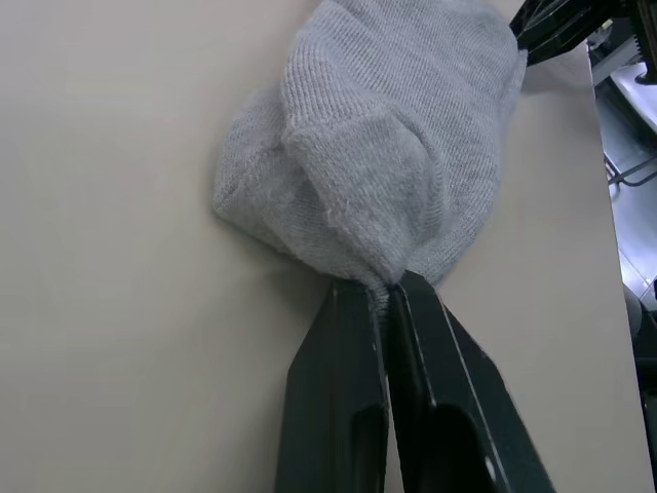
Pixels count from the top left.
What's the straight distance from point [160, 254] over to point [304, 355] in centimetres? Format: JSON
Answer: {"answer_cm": 4.4}
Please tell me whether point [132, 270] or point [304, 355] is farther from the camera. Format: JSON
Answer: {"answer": "point [132, 270]"}
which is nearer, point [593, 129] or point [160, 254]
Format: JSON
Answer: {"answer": "point [160, 254]"}
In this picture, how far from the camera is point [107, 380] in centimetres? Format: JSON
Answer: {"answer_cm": 7.6}
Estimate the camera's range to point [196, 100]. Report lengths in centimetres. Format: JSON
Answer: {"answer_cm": 11.0}
